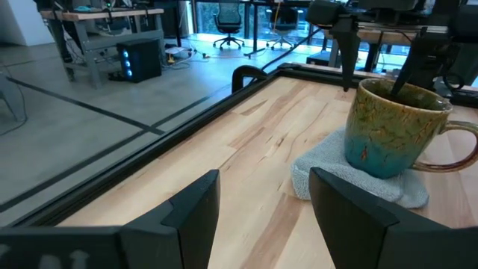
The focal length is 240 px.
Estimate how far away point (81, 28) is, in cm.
242.2
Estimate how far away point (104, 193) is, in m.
0.305
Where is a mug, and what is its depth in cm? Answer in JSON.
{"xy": [396, 122], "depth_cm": 26.6}
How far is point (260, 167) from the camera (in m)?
0.356
